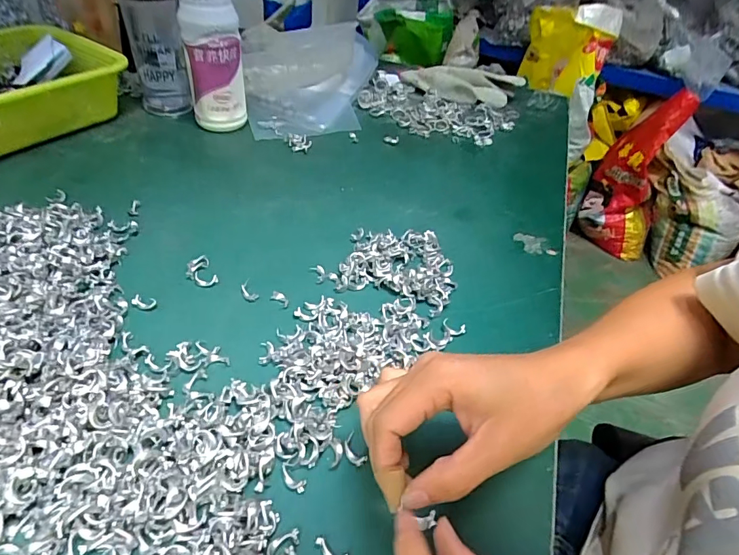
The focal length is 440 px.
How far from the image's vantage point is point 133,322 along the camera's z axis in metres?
0.35

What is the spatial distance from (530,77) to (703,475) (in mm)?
1580

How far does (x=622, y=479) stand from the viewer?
1.161 feet

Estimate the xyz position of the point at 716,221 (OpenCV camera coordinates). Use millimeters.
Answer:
(1199, -194, 1538)

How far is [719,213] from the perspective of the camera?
154.2 centimetres

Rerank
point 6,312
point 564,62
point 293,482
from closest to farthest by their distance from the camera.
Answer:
point 293,482, point 6,312, point 564,62

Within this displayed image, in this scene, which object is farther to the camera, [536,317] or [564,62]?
[564,62]

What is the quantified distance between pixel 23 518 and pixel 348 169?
0.45 metres

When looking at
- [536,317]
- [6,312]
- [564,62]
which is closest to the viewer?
[6,312]

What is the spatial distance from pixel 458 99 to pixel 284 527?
2.209ft

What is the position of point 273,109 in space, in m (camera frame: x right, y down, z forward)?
(-0.138, -0.240, 0.637)

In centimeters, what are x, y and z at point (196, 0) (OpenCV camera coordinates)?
(-19.0, -30.4, 48.9)

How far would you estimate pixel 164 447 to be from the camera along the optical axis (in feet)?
0.90

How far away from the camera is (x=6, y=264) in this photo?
1.107ft

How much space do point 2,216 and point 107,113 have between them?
0.24 m

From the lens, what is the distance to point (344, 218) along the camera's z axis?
49.2 centimetres

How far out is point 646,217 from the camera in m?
1.68

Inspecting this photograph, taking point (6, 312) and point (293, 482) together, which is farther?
point (6, 312)

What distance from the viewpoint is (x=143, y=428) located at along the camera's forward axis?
28.1 cm

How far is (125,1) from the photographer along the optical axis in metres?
0.51

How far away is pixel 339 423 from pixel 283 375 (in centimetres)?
5.2

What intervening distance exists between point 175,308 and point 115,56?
373 mm

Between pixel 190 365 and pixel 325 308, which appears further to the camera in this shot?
pixel 325 308
